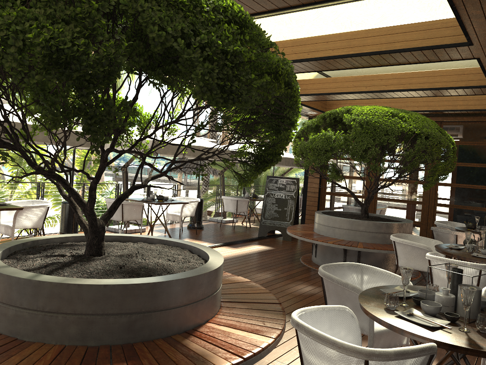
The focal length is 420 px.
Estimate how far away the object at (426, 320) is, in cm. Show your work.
Endpoints: (401, 311), (451, 329)
Physical span ≈ 28.7 cm
Span in pixels = √((451 - 401)² + (329 - 311)²) = 53 px
Distance from the camera = focal length · physical span / span in pixels = 420 · 28.7 / 53 = 227.4 cm
